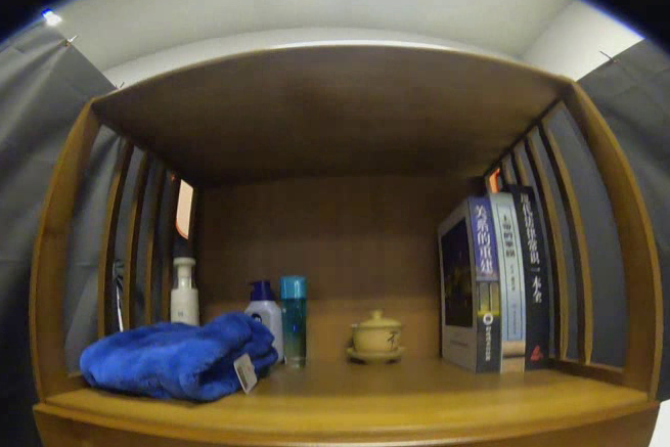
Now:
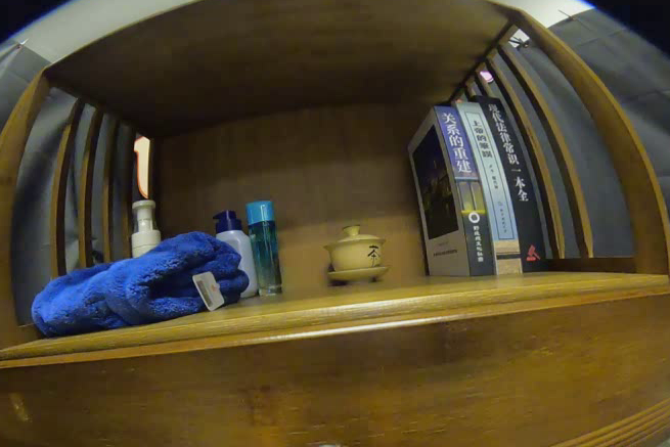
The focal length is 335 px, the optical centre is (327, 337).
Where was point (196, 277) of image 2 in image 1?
[236, 362]
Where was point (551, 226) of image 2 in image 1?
[558, 325]
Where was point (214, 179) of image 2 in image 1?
[252, 240]
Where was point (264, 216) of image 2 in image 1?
[297, 292]
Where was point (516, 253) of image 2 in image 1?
[521, 353]
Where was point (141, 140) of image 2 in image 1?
[185, 189]
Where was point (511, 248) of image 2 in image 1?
[518, 348]
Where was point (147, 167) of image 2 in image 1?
[189, 217]
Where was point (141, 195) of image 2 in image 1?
[182, 245]
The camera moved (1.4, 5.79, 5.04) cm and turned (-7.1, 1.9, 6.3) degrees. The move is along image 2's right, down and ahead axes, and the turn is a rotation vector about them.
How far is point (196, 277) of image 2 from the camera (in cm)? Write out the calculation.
Same point in image 1: (236, 362)
Lens distortion: too large to triangulate
Estimated depth ≈ 26.9 cm
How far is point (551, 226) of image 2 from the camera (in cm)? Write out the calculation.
Same point in image 1: (558, 325)
Lens distortion: too large to triangulate
Estimated depth ≈ 30.4 cm
